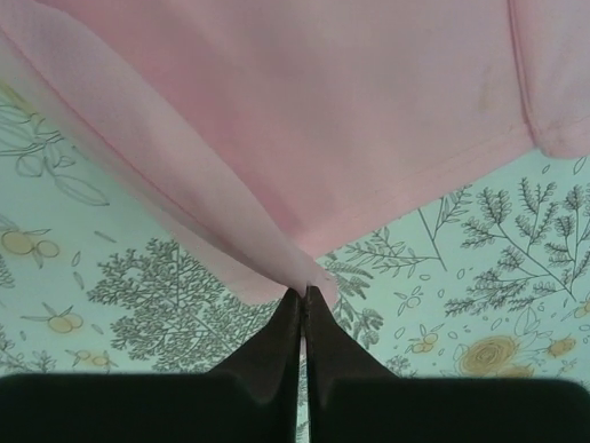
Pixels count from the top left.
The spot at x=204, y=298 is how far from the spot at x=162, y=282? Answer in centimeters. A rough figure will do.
2 cm.
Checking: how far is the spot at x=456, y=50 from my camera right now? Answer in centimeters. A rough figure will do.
17 cm.
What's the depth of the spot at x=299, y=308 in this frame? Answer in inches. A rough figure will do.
5 in.
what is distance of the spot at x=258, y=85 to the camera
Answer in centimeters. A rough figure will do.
16 cm.
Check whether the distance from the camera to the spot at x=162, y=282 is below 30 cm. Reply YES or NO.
YES.
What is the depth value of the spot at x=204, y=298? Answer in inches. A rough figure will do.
8 in.
